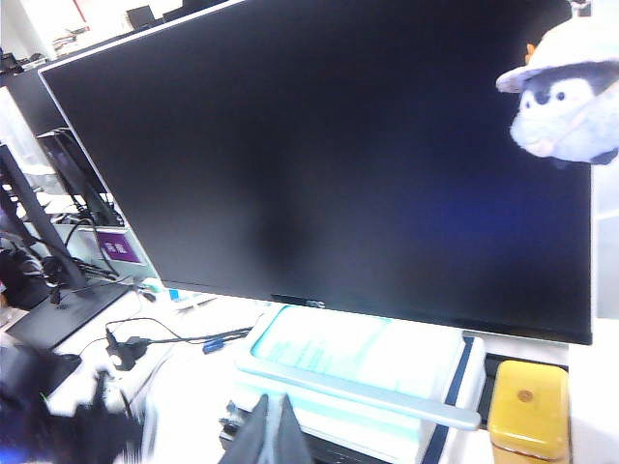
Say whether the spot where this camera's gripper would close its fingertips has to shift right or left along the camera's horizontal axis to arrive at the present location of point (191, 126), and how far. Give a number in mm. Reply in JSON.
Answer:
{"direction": "left", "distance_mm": 110}

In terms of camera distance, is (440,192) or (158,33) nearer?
(440,192)

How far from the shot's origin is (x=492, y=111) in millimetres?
287

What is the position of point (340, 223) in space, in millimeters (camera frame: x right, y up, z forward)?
(24, 6, 406)

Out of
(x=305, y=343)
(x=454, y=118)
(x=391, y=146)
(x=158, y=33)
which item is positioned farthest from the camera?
(x=305, y=343)

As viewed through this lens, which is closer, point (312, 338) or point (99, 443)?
point (99, 443)

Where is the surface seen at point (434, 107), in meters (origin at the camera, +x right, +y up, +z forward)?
(0.082, 0.084, 0.303)

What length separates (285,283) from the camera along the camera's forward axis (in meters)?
0.502

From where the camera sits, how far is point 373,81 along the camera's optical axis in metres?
0.313

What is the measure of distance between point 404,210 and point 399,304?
11.5 centimetres

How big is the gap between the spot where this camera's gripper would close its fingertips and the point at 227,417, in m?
0.540

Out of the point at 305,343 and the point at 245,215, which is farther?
the point at 305,343

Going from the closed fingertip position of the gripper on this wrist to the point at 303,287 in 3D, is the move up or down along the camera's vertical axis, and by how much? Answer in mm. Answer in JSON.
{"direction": "down", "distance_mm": 27}

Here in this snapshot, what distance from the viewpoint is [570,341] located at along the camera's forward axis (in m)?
0.367

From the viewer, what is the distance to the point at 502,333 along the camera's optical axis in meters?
0.396

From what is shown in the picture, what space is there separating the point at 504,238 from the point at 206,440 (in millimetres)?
502

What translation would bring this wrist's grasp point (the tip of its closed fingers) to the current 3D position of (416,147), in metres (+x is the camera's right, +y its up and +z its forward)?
(0.084, 0.099, 0.231)

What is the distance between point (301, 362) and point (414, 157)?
0.327m

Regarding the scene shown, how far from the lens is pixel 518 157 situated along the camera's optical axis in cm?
29.5

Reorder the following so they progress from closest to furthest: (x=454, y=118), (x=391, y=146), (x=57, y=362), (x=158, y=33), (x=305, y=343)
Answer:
(x=454, y=118) → (x=391, y=146) → (x=158, y=33) → (x=57, y=362) → (x=305, y=343)

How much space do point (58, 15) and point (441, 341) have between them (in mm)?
2957

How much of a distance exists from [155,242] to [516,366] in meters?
0.450

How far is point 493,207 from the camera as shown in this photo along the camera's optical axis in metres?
0.326

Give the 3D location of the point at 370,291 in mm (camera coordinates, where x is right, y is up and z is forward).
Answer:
(56, -61, 442)

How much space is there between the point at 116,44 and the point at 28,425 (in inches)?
14.58

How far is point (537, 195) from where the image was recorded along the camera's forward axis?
0.306m

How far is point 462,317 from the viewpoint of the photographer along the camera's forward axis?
406 millimetres
